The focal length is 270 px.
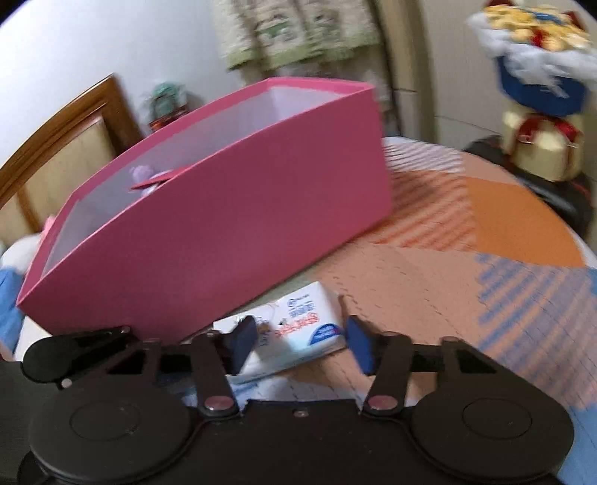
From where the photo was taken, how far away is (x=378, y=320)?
171 millimetres

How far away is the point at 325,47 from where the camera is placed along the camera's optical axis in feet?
2.51

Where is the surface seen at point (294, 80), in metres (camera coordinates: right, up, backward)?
(-0.005, 0.180, -0.236)

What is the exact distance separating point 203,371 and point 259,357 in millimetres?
86

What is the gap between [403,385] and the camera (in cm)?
6.2

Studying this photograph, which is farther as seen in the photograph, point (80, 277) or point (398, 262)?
point (398, 262)

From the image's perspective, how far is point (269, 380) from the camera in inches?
6.35

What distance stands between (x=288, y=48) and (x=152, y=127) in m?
0.85

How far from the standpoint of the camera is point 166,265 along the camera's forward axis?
0.16 m

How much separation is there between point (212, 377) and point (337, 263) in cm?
15.8

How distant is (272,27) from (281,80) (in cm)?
70.7

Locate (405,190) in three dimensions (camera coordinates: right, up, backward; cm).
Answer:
(10.4, 6.9, -25.6)

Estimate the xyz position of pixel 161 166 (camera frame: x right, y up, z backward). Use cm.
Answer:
(-17.1, 11.6, -30.0)

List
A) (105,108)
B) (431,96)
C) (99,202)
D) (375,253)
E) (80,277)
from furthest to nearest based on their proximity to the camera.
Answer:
(105,108), (431,96), (99,202), (375,253), (80,277)

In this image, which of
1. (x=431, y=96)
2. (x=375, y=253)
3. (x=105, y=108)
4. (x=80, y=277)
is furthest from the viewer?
(x=105, y=108)

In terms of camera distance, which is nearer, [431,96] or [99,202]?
[99,202]

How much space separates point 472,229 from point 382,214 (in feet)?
0.27

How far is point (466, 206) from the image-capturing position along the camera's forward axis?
0.731 ft

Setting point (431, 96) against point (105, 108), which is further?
point (105, 108)

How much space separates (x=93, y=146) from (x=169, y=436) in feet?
5.14

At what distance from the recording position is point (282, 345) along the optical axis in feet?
0.51

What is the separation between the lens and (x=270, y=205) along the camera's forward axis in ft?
0.56

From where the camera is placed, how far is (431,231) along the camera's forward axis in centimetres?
21.2
